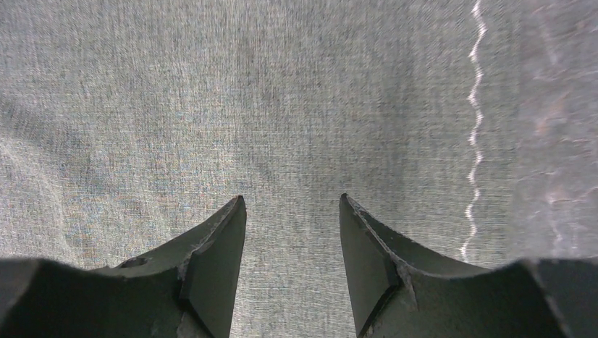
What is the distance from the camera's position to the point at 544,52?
0.164 m

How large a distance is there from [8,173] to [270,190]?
21.6 cm

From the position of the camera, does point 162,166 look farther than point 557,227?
Yes

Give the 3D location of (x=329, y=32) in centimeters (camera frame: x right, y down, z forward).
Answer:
(1.8, -8.0, 18.3)

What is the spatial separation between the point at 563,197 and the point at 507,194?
2.8cm

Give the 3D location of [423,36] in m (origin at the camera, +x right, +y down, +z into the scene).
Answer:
(0.069, -0.074, 0.174)

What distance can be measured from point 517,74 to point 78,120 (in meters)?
0.284

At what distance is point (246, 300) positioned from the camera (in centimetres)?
21.9

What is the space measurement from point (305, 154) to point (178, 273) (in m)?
0.139

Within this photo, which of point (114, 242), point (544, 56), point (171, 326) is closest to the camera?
point (171, 326)

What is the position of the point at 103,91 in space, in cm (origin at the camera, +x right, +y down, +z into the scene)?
(-13.8, -5.5, 21.7)

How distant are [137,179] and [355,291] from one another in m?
0.180

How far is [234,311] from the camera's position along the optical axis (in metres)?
0.221

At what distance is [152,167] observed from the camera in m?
0.218

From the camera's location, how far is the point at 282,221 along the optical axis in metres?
0.205

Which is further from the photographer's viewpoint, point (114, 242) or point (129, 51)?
point (114, 242)

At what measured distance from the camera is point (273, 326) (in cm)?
21.7

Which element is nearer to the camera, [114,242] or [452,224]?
[452,224]

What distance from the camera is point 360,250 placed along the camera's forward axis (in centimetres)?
9.7

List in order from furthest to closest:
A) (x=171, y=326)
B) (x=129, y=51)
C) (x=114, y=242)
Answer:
(x=114, y=242), (x=129, y=51), (x=171, y=326)

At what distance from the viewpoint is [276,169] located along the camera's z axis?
0.660ft

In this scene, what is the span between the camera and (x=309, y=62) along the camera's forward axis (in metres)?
0.188

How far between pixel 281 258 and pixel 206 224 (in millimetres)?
112
